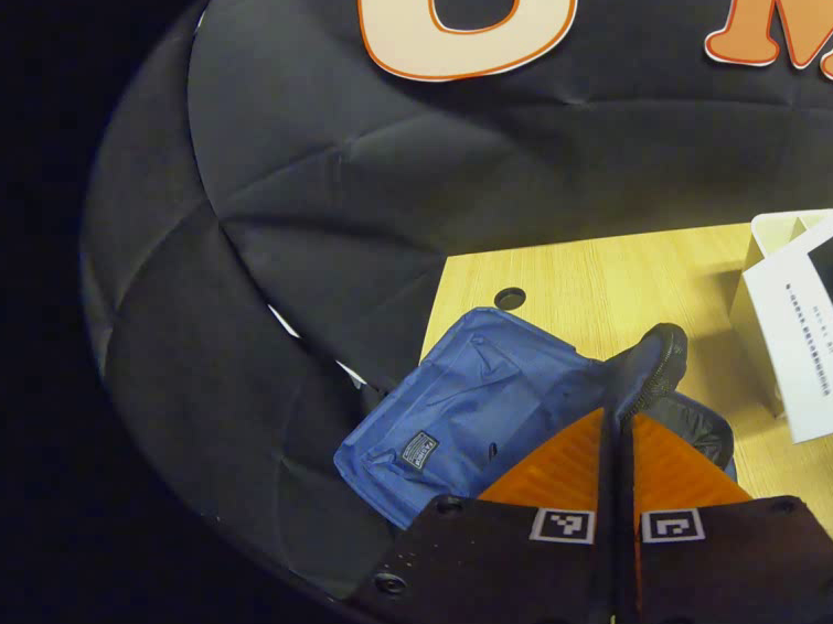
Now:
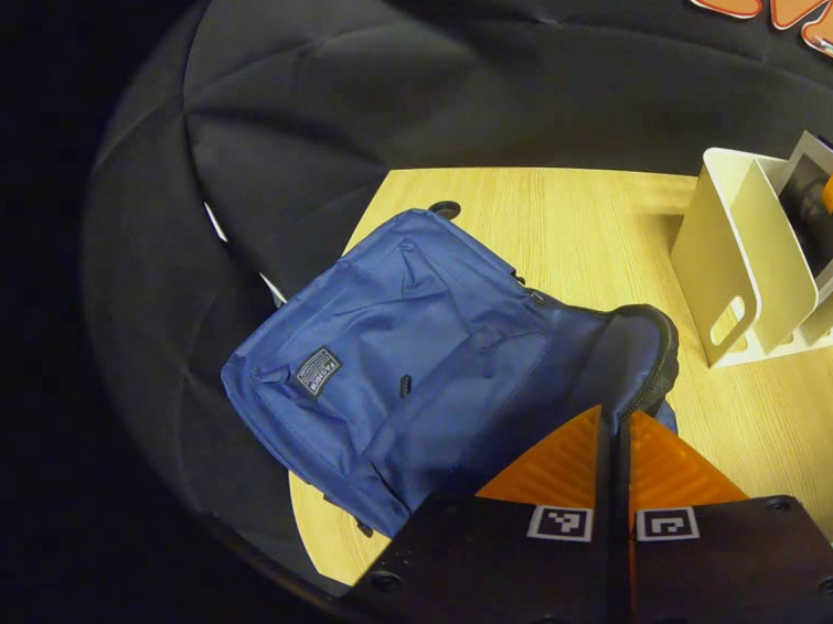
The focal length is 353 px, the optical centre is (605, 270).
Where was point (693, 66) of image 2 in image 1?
[724, 124]
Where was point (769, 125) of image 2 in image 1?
[807, 161]
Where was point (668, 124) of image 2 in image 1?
[709, 181]
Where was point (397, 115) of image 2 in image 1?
[445, 206]
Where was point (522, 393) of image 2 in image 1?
hidden
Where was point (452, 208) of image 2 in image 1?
[517, 294]
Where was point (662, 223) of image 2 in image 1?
[718, 283]
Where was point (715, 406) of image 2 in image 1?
[783, 452]
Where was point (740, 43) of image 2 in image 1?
[766, 91]
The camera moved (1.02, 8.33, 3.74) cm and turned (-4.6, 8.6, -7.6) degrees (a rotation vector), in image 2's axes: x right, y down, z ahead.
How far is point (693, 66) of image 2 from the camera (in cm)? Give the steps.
In image 1: (724, 124)
Lens distortion: too large to triangulate
Depth by eye ≈ 45.3 cm
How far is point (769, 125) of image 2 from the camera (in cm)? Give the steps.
In image 1: (807, 161)
Lens distortion: too large to triangulate
Depth by eye ≈ 56.8 cm
